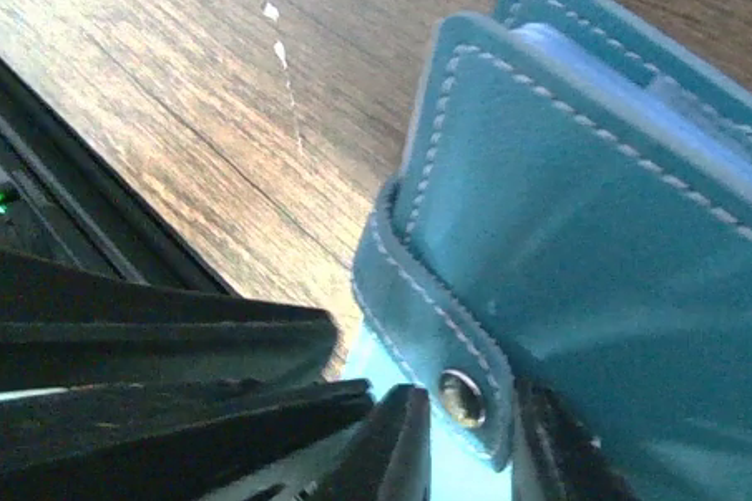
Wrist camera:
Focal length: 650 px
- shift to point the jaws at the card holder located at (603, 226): right by 1.5cm, up by 3.5cm
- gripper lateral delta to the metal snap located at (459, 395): left by 0.2cm
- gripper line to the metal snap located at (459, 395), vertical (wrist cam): up by 0.2cm
